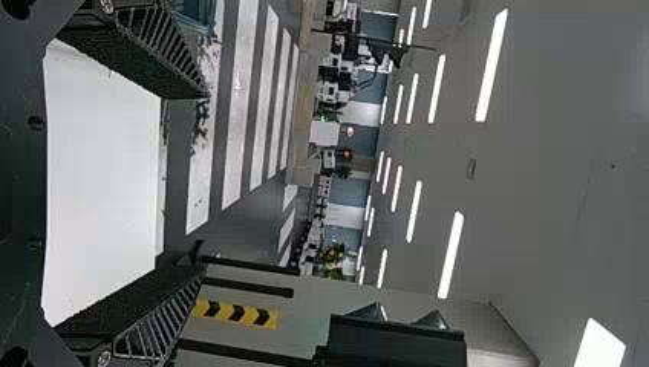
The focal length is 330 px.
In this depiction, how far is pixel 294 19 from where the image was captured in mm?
5338

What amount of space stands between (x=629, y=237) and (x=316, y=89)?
761.3 cm

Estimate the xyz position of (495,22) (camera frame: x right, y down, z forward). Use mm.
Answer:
(2070, -1947, 3998)

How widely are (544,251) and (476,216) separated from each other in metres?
1.28

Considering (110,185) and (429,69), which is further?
(429,69)

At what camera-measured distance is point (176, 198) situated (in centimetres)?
232.2

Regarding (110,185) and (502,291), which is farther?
(502,291)

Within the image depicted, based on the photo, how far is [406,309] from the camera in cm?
283.2

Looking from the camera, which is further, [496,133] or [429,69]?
[429,69]

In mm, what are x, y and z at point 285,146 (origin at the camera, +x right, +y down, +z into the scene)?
(-732, -672, 6208)

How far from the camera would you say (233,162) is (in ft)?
11.18

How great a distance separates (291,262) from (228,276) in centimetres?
632.1

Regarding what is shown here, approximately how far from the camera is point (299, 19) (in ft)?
18.73

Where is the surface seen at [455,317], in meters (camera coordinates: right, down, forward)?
(1.104, 1.148, 2.791)

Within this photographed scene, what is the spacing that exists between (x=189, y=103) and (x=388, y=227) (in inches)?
294.10

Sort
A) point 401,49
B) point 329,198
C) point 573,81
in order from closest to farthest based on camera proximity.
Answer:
1. point 573,81
2. point 401,49
3. point 329,198

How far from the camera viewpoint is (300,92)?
6762mm

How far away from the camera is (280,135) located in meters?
5.61

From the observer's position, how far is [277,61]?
4.61 metres

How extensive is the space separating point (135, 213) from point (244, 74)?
298.4cm

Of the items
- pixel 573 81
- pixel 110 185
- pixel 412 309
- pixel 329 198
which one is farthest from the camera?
pixel 329 198

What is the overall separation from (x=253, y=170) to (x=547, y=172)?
3.10 meters

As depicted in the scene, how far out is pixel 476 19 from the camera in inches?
183.78
